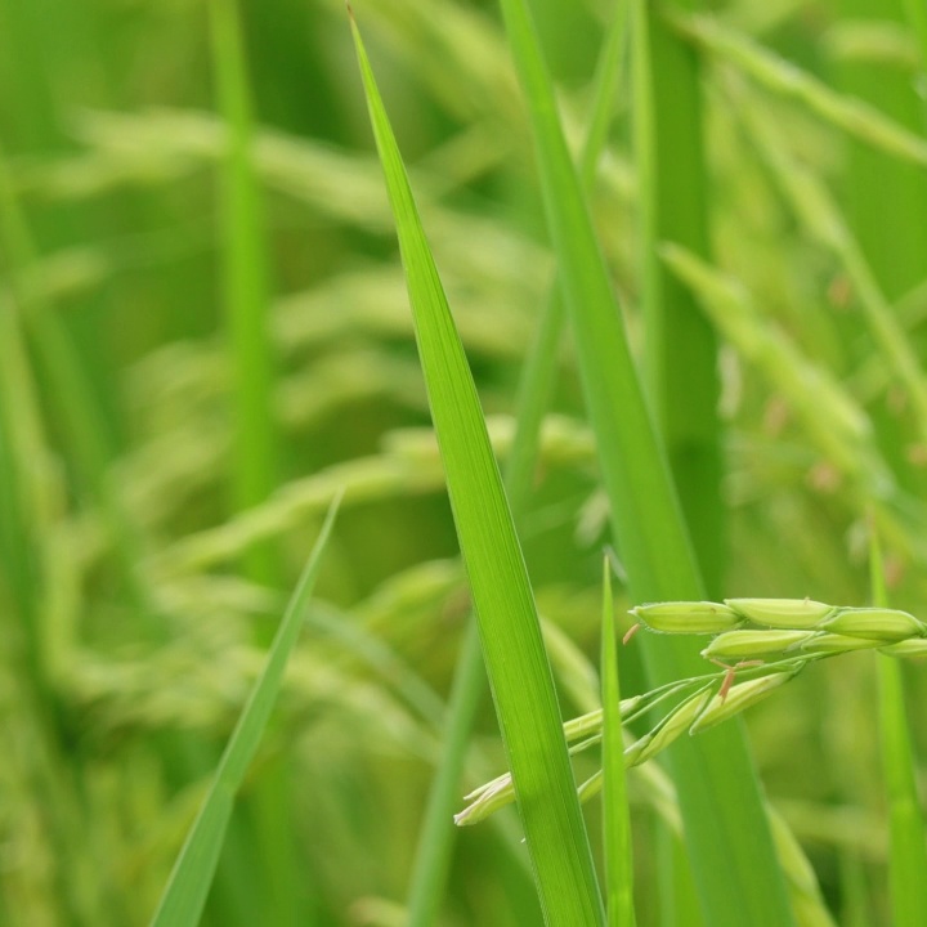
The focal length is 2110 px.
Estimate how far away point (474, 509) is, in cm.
16.8
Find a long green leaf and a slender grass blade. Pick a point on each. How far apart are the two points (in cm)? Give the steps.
Long green leaf: at (238, 756), depth ≈ 19.3 cm
Slender grass blade: at (491, 563), depth ≈ 16.8 cm
Difference across the image ≈ 3.2 cm
Depth difference = 19.3 − 16.8 = 2.5 cm
Total distance = √(difference across the image² + depth difference²) = √(3.2² + 2.5²) = 4.1 cm
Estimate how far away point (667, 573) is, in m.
0.193
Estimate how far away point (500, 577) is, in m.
0.168
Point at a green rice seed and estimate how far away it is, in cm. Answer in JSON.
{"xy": [688, 617], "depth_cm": 16.2}
